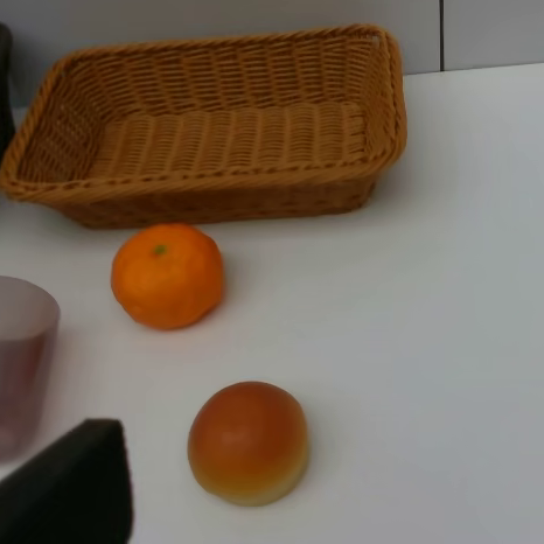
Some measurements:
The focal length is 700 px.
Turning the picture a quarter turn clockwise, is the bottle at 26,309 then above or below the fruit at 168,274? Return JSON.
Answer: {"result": "above"}
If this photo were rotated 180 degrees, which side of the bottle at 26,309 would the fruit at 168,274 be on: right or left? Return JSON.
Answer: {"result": "left"}
